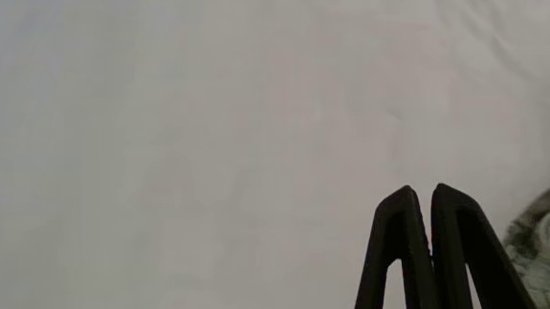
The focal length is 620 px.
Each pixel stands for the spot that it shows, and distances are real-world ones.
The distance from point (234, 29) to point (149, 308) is 0.288 m.
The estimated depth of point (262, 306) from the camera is 0.438 m.
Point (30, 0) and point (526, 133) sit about 0.462 m from each other.
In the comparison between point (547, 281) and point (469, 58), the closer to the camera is point (547, 281).
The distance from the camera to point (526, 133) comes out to 0.576 m.
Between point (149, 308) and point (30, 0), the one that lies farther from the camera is point (30, 0).
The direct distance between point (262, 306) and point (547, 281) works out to 0.197 m.
